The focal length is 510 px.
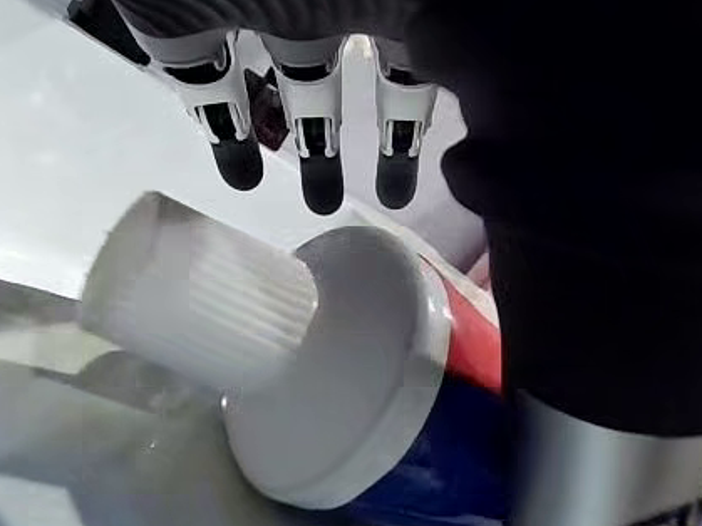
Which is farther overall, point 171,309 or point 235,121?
point 235,121

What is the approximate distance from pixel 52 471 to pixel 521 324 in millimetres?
84

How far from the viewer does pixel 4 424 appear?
98 millimetres

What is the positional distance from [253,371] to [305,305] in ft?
0.054

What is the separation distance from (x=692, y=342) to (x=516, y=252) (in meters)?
0.024

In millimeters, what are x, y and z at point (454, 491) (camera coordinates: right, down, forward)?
(20, 45, 97)

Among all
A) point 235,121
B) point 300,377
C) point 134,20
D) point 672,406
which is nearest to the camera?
point 672,406

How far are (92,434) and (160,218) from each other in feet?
0.144

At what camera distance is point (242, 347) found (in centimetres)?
10.4

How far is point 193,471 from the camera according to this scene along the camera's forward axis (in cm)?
11.0

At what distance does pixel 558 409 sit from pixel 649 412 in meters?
0.012

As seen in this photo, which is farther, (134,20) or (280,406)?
(280,406)

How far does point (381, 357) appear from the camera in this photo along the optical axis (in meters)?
0.095

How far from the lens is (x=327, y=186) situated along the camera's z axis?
20.0cm

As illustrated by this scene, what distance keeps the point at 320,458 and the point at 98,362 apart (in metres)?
0.060

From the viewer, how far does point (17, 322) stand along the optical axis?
0.122m

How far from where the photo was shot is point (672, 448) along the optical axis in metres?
0.064

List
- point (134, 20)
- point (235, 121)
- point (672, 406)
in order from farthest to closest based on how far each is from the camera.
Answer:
point (235, 121) > point (134, 20) > point (672, 406)

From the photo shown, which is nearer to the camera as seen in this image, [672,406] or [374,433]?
[672,406]

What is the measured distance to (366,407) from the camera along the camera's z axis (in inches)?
3.66

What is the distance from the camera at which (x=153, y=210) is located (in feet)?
0.346

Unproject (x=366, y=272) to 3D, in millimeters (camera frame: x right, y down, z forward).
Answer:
(3, 2, 105)

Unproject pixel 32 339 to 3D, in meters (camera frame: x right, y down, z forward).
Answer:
(-0.068, 0.017, 0.119)
